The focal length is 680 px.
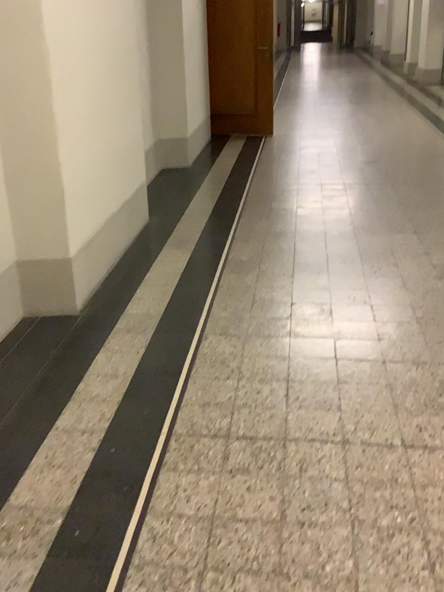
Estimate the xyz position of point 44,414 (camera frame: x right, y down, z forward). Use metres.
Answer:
(-0.67, 0.44, 2.59)

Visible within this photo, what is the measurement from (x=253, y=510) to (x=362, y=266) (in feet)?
7.05

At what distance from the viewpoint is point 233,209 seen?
4861 millimetres

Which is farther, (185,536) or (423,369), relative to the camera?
(423,369)

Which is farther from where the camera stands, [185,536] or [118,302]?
[118,302]

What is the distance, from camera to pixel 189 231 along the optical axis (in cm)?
450

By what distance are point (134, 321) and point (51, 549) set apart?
59.2 inches

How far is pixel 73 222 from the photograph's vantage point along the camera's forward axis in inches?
136

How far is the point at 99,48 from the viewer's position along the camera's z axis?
3.62m

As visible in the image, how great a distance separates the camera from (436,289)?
11.9ft

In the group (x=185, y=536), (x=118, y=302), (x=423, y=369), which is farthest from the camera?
(x=118, y=302)

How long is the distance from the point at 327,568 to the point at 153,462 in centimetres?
69

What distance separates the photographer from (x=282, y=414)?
2.55m

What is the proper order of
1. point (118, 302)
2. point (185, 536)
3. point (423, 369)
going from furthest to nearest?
point (118, 302) → point (423, 369) → point (185, 536)

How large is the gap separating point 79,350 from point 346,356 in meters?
1.18

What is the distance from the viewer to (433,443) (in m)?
2.37

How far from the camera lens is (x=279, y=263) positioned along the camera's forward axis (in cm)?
396

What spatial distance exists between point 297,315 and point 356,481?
4.16 ft

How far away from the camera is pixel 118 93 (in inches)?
162

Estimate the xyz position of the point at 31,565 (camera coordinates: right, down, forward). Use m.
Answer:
(-0.51, 0.73, 1.88)

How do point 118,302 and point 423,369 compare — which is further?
point 118,302

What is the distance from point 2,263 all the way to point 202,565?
1827 mm

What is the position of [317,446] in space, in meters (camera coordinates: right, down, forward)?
(0.33, 0.52, 2.37)
